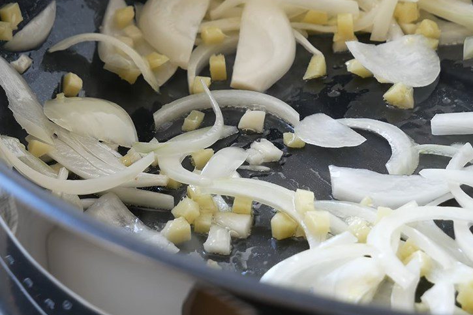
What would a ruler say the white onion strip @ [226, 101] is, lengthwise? 1.9 inches
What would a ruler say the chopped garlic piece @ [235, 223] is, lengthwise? 0.5 inches
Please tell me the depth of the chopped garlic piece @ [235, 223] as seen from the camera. 12.7 inches
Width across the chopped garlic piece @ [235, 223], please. 0.3 inches
